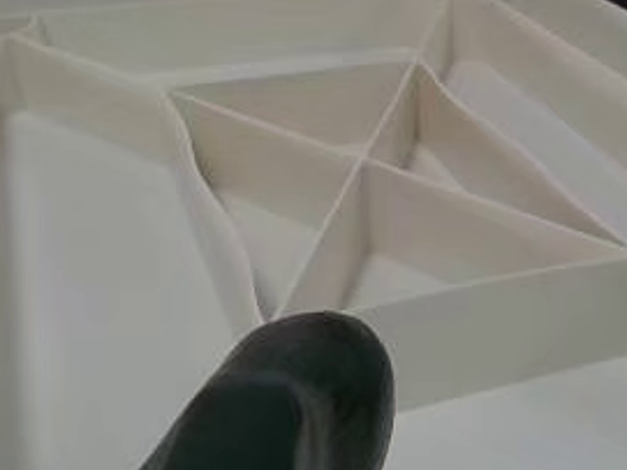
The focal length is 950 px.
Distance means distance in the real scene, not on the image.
Give me the direct distance from the spot at 577,350 to the spot at 128,93. Reply in plain English.
Approximately 0.199 metres.
How far away does the spot at 128,93 sit from the point where this was shot? Reply in plain English.
0.368 metres or so.
what is distance of the spot at 577,350 to the camera
Reply in plain English.
Somewhere near 0.265 metres.
